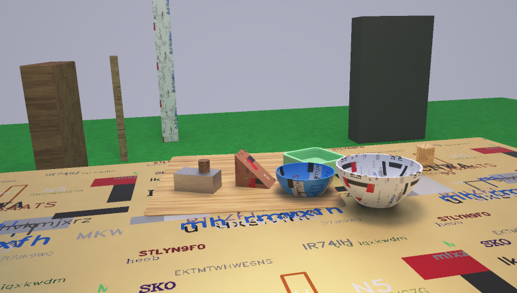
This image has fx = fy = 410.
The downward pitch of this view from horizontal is 14 degrees.
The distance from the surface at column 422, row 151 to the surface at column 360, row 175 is 27 centimeters.
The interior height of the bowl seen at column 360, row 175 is 5 centimeters.
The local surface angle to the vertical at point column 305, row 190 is 28 degrees.
